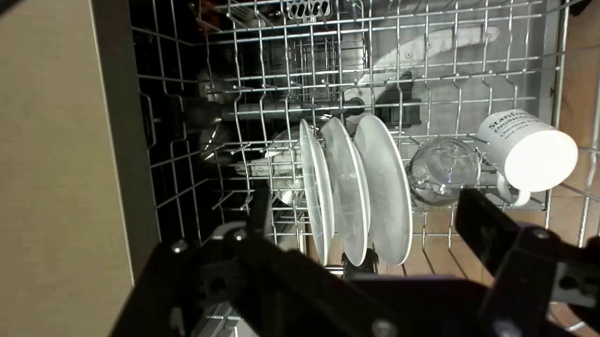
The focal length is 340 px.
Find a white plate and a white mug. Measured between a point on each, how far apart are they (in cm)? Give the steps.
White plate: at (390, 232), depth ≈ 38.9 cm
White mug: at (530, 151), depth ≈ 40.8 cm
Gap across the image ≈ 19.4 cm
Depth gap = 40.8 - 38.9 = 1.9 cm
Distance = sqrt(gap across the image^2 + depth gap^2) = sqrt(19.4^2 + 1.9^2) = 19.5 cm
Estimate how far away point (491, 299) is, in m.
0.077
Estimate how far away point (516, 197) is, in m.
0.462
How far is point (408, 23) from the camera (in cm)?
52.1
